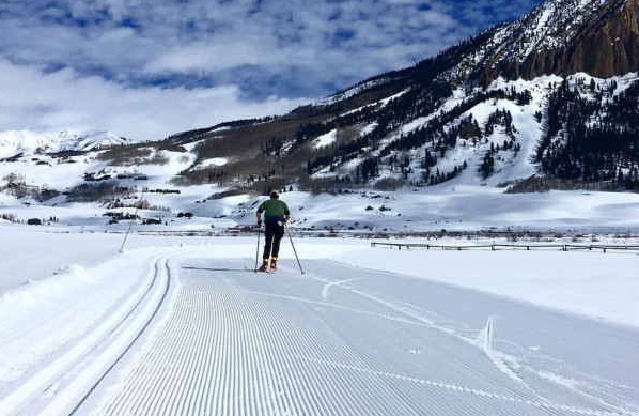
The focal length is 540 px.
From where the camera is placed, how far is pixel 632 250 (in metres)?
31.1

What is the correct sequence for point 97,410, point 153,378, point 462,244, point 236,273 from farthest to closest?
point 462,244
point 236,273
point 153,378
point 97,410

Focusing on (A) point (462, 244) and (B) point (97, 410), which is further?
(A) point (462, 244)

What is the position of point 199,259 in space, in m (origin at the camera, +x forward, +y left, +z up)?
(17.72, 3.83, -1.65)

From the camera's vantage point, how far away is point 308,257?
70.1ft

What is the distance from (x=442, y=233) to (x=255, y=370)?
208 feet

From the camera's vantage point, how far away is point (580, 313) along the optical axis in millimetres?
7176

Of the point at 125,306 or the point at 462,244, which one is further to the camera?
the point at 462,244

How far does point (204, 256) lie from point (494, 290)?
476 inches

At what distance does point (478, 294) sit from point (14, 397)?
744cm

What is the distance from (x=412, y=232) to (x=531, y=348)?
224 feet

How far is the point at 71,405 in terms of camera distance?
3.20 m

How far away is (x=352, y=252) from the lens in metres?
26.1

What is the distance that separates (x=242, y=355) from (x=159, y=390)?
1.11m

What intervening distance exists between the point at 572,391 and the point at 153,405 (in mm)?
2713

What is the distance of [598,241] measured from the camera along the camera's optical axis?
1908 inches

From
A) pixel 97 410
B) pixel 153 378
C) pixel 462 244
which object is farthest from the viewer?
pixel 462 244

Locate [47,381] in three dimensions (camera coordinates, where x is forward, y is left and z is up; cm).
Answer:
(364, 174, -111)

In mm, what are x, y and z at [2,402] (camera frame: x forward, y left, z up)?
(3193, 1774, -1093)

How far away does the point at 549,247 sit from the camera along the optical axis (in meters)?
34.8

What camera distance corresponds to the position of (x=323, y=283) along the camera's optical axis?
10.7 metres

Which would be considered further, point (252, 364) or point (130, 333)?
point (130, 333)

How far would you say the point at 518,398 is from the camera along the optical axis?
351 centimetres
